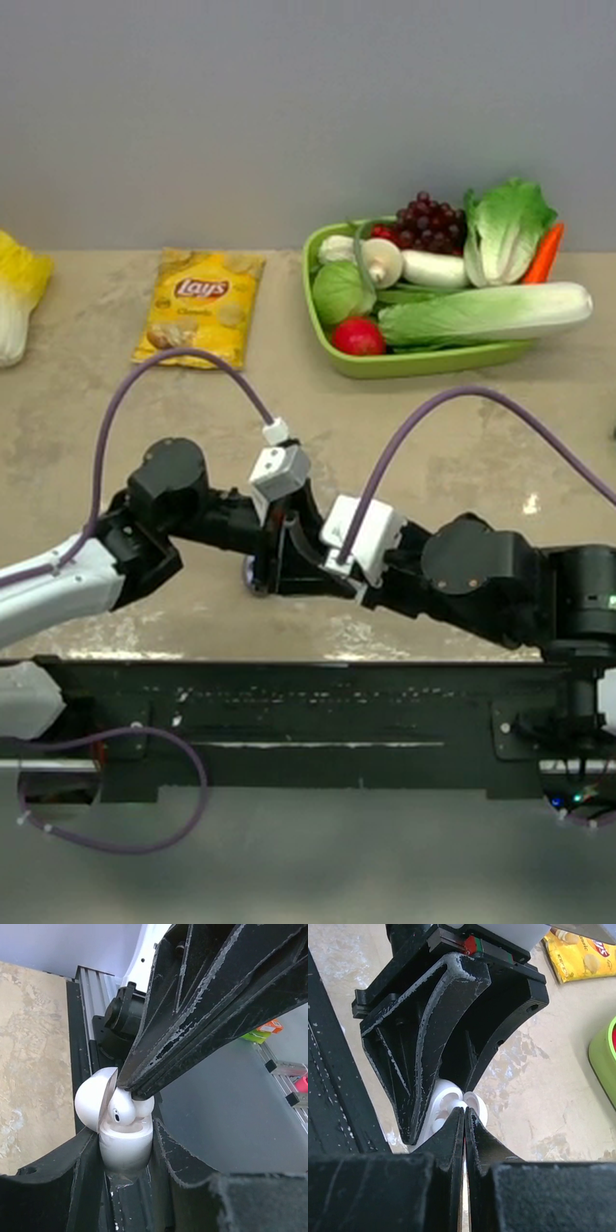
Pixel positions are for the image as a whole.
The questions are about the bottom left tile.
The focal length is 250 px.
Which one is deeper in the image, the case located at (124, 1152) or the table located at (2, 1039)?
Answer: My answer is the table.
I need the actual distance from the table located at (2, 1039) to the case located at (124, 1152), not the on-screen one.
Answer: They're about 399 mm apart.
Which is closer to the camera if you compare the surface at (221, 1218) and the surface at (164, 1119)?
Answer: The surface at (221, 1218), by the look of it.
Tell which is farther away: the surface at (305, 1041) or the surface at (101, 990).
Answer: The surface at (305, 1041) lies farther out.
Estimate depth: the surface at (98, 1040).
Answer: I'd say 488 mm.
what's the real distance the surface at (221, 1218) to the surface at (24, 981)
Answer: Approximately 605 mm.
